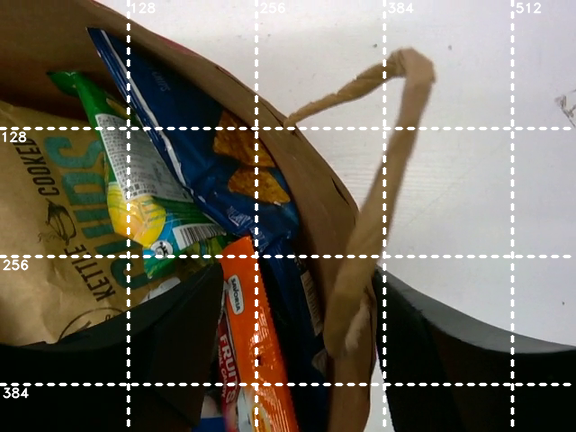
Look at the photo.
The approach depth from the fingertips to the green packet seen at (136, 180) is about 60 millimeters.
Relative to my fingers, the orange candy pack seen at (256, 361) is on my left.
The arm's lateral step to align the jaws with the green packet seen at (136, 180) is 87 millimeters to the left.
